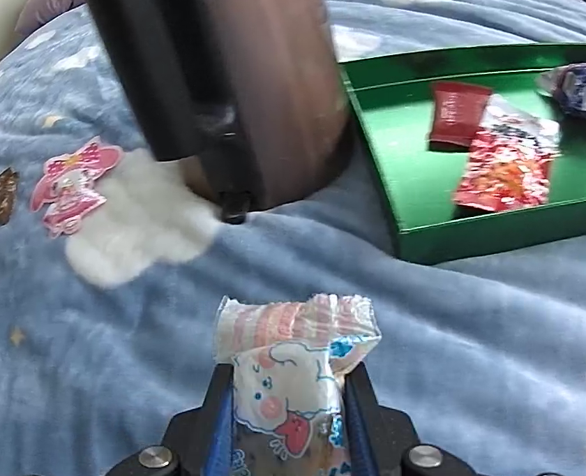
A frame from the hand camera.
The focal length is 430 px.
The camera is separated from point (322, 77) by 0.269 m.
Given the red packet at pixel (506, 170) and the green tray at pixel (510, 229), the farther one from the lens is the red packet.
A string stretched from the green tray at pixel (510, 229) to point (582, 14) would measure 0.525 m.
The Euclidean distance from point (561, 146) to the red packet at pixel (506, 170) measures 0.078 m.
By my estimate, point (561, 146) is 0.292 m from the camera.
Measured from the camera, point (88, 323) is 0.255 m away.
